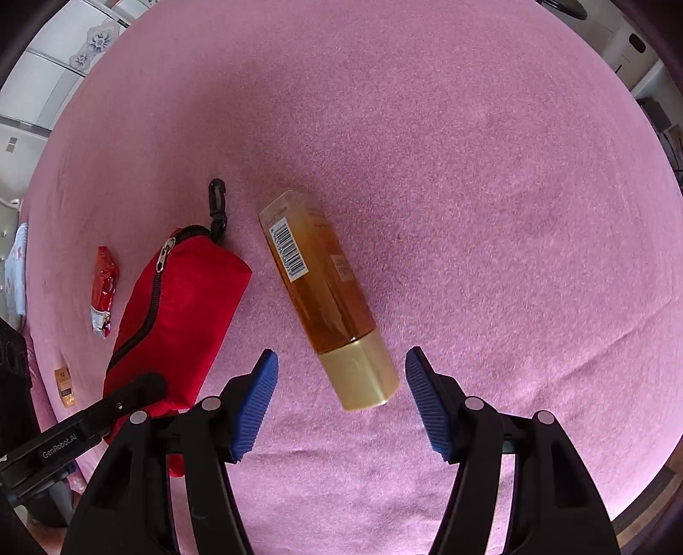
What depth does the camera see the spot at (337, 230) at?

14.7 centimeters

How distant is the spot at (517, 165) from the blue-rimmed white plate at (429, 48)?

no blue-rimmed white plate in this image

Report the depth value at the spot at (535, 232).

11.8 centimeters

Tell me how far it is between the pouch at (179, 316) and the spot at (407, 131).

17.5 centimeters

